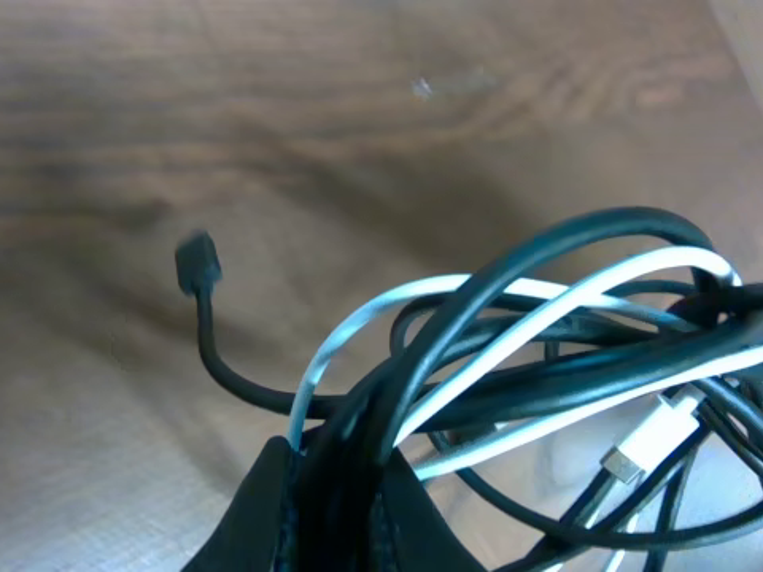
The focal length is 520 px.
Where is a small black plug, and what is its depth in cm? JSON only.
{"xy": [197, 267], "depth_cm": 23.0}
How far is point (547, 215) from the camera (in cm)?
36.8
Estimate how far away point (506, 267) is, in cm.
9.1
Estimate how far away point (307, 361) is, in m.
0.250
